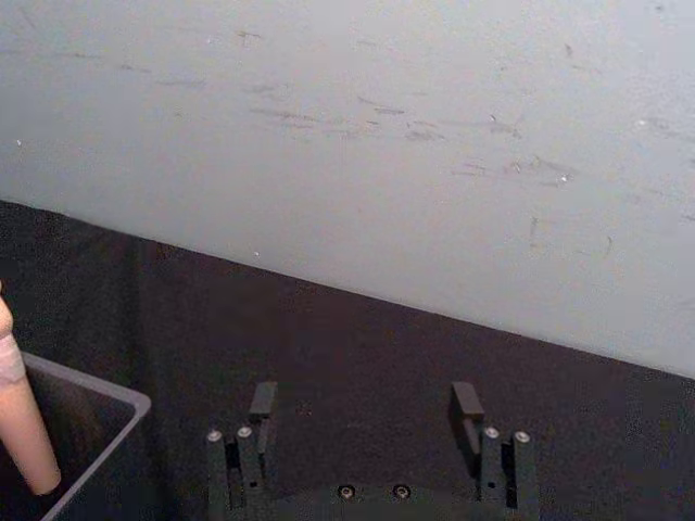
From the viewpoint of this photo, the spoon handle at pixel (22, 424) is 147 mm away.
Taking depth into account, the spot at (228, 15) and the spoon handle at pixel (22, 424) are 329 mm apart.
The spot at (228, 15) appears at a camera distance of 349 mm.
